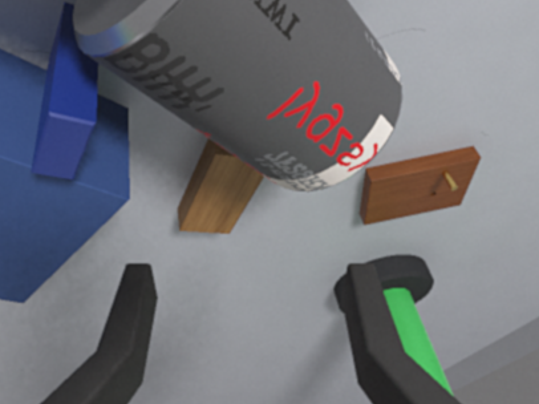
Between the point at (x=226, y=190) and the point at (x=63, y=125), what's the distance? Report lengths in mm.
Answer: about 135 millimeters
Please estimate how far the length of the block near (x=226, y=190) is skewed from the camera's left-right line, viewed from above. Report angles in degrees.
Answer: about 66 deg
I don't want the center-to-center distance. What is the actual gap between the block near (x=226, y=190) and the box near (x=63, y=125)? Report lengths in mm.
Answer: about 76 millimeters
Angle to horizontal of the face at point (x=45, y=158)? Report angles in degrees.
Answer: about 1 deg
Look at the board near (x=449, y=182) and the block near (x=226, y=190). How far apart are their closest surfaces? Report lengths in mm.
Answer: about 77 millimeters
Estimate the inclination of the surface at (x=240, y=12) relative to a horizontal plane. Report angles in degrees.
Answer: about 26 deg
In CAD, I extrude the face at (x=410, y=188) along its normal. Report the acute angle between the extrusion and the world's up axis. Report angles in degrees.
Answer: about 0 deg
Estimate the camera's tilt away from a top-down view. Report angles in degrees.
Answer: about 56 deg
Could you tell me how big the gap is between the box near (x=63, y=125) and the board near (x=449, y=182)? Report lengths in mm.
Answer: about 188 millimeters
